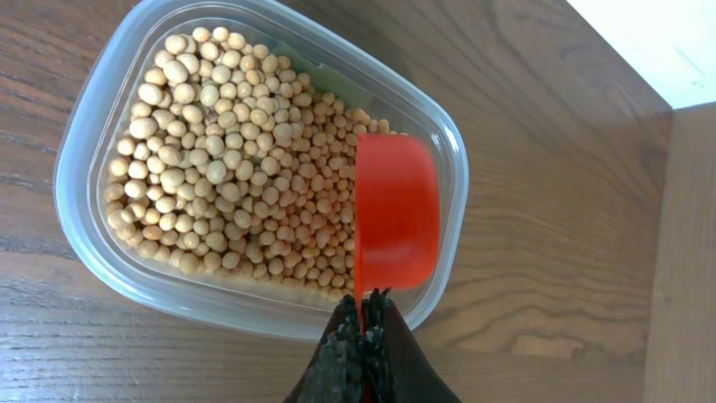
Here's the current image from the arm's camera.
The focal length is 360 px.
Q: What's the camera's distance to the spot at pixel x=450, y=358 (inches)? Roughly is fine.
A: The camera is 11 inches from the spot at pixel x=450, y=358.
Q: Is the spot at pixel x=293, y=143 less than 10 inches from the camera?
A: Yes.
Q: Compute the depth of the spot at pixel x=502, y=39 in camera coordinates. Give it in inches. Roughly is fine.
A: Close to 12 inches.
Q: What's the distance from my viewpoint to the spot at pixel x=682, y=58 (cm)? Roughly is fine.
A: I'd say 41 centimeters.
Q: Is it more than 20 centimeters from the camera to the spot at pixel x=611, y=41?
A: Yes.
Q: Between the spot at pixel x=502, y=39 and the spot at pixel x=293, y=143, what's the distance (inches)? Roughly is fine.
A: It comes to 10 inches.
